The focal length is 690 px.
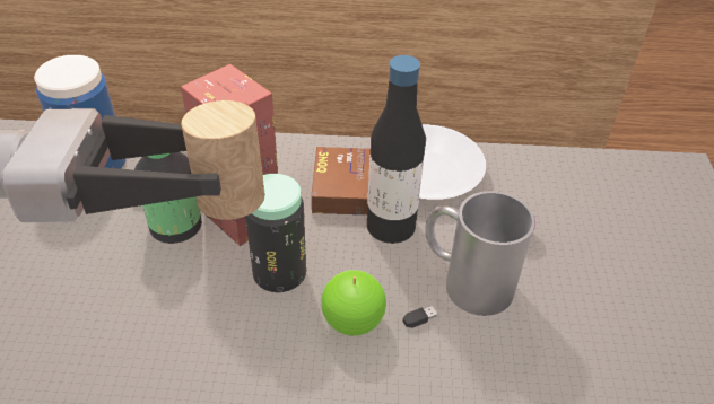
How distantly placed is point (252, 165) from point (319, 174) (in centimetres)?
30.6

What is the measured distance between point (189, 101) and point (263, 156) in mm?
99

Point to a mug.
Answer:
[479,260]

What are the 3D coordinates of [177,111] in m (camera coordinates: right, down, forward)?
(-0.363, -0.184, 1.392)

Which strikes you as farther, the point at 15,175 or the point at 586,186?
the point at 586,186

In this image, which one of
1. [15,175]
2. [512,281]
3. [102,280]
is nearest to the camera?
[15,175]

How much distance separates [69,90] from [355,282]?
40.0cm

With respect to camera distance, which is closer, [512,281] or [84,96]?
[512,281]

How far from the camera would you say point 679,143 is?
85.47 inches

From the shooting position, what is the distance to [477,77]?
1.302 meters

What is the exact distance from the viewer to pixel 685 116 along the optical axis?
227.3 cm

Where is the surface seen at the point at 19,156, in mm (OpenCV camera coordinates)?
(-265, -36, 537)

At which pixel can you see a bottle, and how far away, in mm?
(397, 157), 728 mm

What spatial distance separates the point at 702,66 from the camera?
2492 mm

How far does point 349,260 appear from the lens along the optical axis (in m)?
0.801

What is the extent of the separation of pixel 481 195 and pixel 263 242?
0.231 metres

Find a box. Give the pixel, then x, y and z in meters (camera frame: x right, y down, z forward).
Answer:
(340, 181), at (-0.021, -0.026, 0.854)

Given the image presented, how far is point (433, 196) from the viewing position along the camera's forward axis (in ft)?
2.799

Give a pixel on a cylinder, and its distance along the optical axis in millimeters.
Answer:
[227,156], 538 millimeters

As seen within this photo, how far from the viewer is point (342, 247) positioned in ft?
2.674

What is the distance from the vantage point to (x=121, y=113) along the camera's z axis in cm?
140.3
